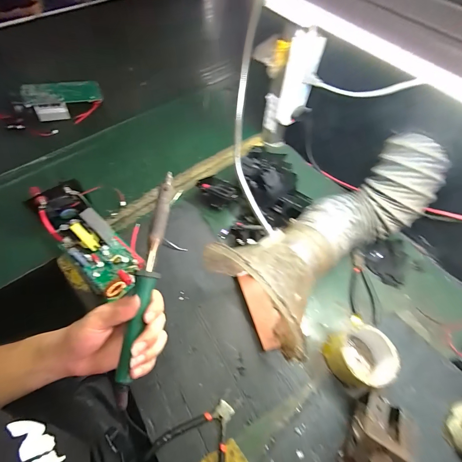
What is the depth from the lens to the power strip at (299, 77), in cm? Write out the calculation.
Opposite edges: (312, 30), (283, 125)
True size across the view ≈ 20.4 cm
Size in the image = √((312 − 283)² + (125 − 30)²) = 99 px
Focal length ≈ 260 px
Depth = focal length × true size ÷ size in the image = 260 × 20.4 ÷ 99 = 53.6 cm
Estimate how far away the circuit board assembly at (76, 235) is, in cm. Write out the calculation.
Opposite edges: (54, 186), (121, 296)
True size across the view ≈ 24.9 cm
Size in the image = √((121 − 54)² + (296 − 186)²) = 129 px
Depth = focal length × true size ÷ size in the image = 260 × 24.9 ÷ 129 = 50.2 cm
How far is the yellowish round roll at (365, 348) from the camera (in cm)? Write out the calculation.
Opposite edges: (338, 331), (385, 386)
True size across the view ≈ 11.5 cm
Size in the image = √((385 − 338)² + (386 − 331)²) = 72 px
Depth = focal length × true size ÷ size in the image = 260 × 11.5 ÷ 72 = 41.5 cm
